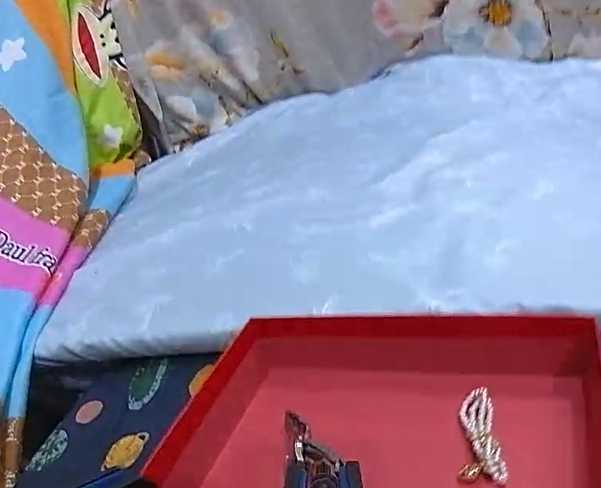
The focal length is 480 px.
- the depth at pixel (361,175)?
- 60.5 centimeters.
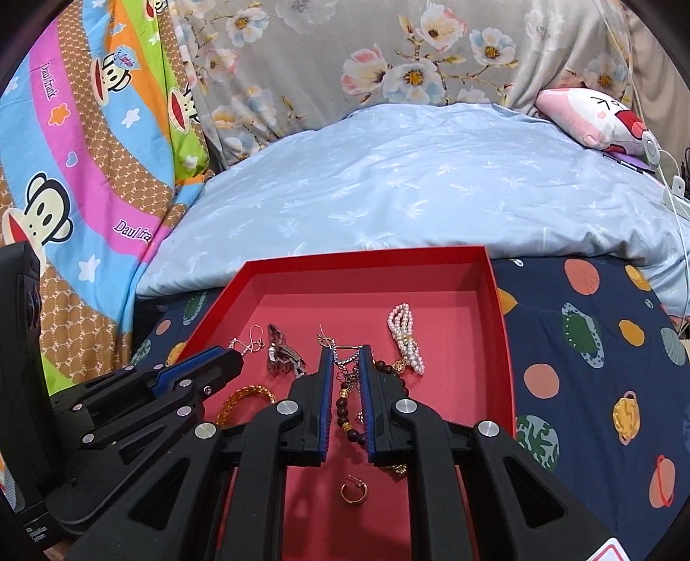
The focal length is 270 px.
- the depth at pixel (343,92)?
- 77.1 centimeters.
